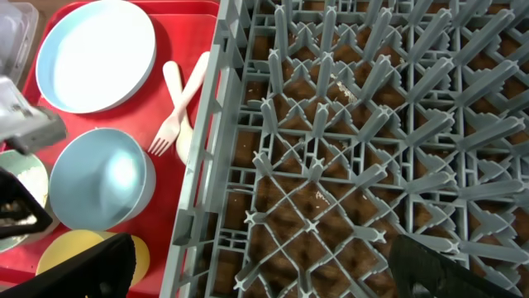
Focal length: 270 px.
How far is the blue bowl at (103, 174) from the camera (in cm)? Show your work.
Actual size ~ 11.2 cm
Edge pixels: (78, 136), (120, 222)
Size in pixels = sqrt((120 - 78)**2 + (222 - 136)**2) = 96 px
Distance = focal length * actual size / size in pixels = 270 * 11.2 / 96 = 31.5 cm
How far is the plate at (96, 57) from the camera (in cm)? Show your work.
Actual size ~ 18.1 cm
Edge pixels: (36, 65), (156, 47)
Size in pixels = sqrt((156 - 36)**2 + (65 - 47)**2) = 121 px
Distance = focal length * actual size / size in pixels = 270 * 18.1 / 121 = 40.4 cm
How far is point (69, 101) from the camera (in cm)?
38.3
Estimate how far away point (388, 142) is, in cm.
30.4
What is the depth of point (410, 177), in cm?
28.9
